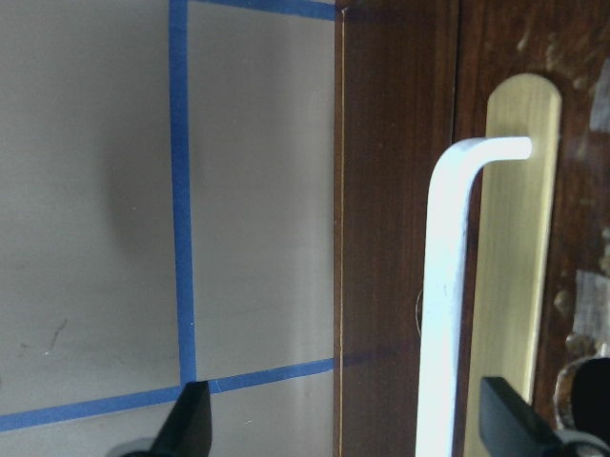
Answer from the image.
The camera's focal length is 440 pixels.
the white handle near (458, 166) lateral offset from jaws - right by 36 millimetres
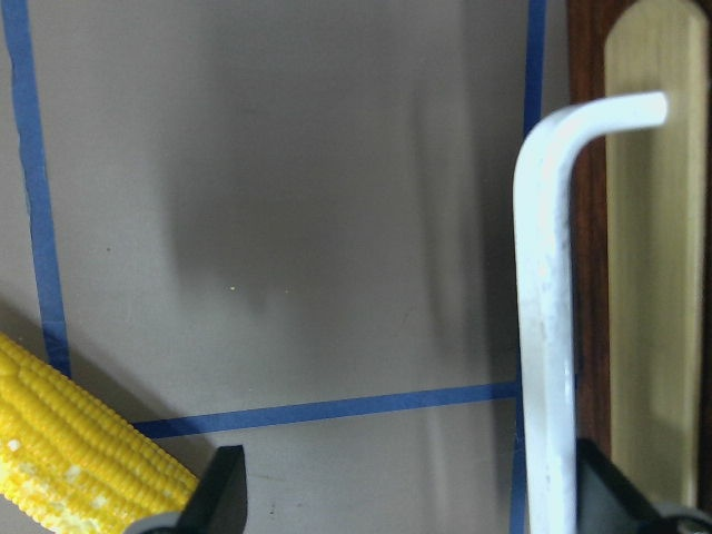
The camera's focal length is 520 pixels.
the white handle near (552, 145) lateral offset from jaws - right by 31 millimetres
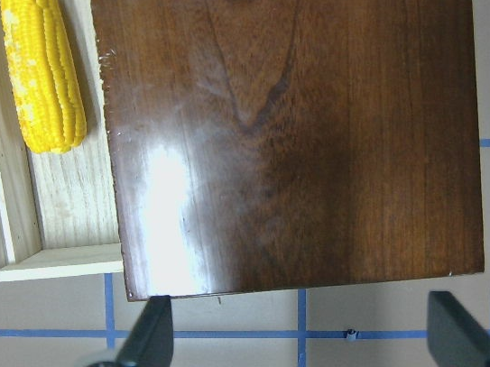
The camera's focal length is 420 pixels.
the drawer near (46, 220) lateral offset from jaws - left by 215 millimetres
